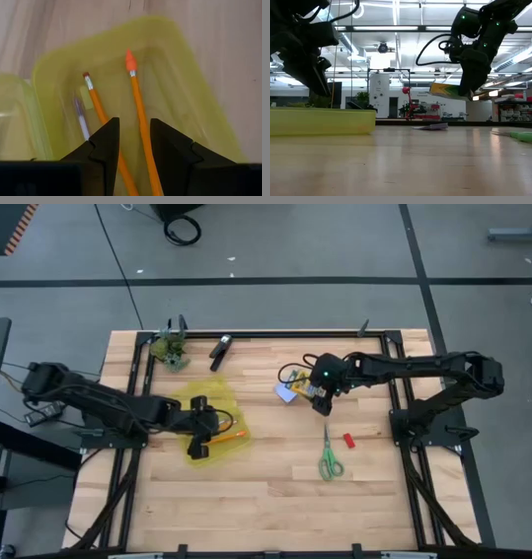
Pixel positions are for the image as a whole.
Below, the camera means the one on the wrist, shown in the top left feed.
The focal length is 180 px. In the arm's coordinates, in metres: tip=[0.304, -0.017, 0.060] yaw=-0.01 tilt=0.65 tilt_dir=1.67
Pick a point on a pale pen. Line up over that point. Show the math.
Pale pen: pixel (81, 116)
Spot straight below the gripper: (138, 137)
Error right in the picture ≈ -0.055 m
Error up in the picture ≈ 0.020 m
Picture right, in the arm's axes = (cos(yaw), sin(yaw)) = (cos(-0.01), sin(-0.01)) = (1.000, -0.010)
Picture up, in the arm's axes = (-sin(yaw), cos(yaw)) = (0.010, 1.000)
Move = error right · picture right + error up · picture up = -0.055 · (1.000, -0.010) + 0.020 · (0.010, 1.000) = (-0.055, 0.021) m
Goal = tip + move = (0.304, -0.017) + (-0.055, 0.021) = (0.249, 0.004) m
Distance to move = √((-0.055)² + 0.021²) = 0.059 m
Lined up already (within 0.02 m)? 0.059 ≥ 0.02, so no
